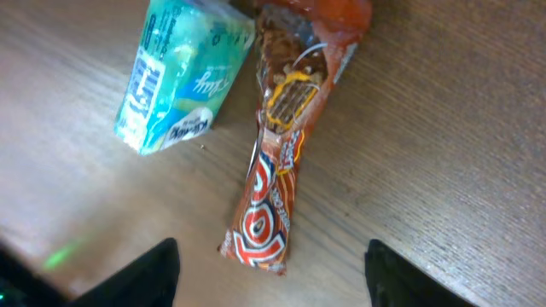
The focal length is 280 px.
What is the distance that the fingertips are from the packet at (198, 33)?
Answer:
8.8 cm.
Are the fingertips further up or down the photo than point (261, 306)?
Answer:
Up.
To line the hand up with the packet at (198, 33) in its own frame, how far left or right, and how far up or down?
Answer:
2.9 cm left; 6.9 cm up.
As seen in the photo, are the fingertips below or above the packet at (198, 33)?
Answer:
Below.
